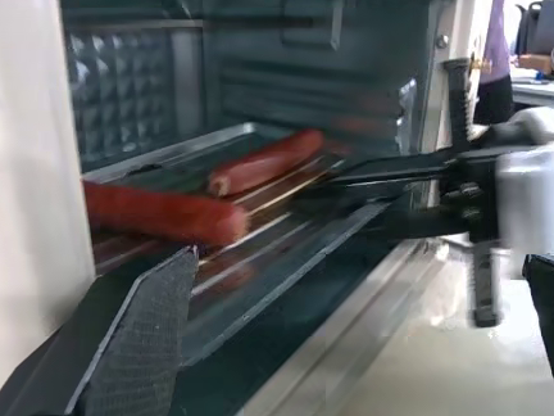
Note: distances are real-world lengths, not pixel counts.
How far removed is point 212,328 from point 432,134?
229 millimetres

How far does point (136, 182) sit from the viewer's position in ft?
1.095

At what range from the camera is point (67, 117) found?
9.3 centimetres

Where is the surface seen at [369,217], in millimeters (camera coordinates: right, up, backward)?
(46, -5, -245)

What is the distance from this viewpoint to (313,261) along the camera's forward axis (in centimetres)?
19.7

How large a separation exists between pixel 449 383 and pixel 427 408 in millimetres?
22

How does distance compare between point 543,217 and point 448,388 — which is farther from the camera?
point 448,388

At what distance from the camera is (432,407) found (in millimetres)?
233

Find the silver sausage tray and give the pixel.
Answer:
(289, 248)

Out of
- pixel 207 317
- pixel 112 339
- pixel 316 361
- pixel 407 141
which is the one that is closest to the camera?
pixel 112 339

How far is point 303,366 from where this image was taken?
0.712 feet

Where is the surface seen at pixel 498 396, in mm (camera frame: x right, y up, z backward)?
(111, -94, -239)

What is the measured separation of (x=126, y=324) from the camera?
7.2 centimetres

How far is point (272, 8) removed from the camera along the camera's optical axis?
14.48 inches

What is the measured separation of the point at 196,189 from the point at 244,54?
0.411ft

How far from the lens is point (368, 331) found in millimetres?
253

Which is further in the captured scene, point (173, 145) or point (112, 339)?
point (173, 145)
